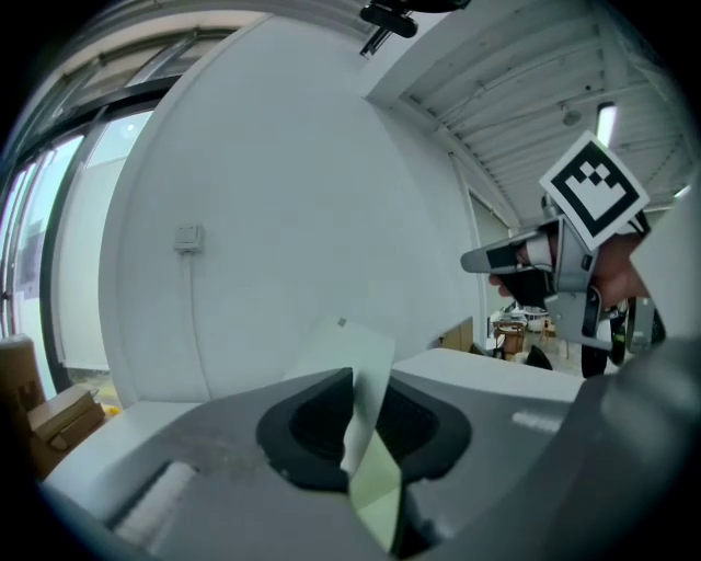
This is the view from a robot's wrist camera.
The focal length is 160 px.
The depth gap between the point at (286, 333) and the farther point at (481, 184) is 125.2cm.
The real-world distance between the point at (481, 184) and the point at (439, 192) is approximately 149.4cm.
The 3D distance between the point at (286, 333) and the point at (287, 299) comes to 11.4cm.
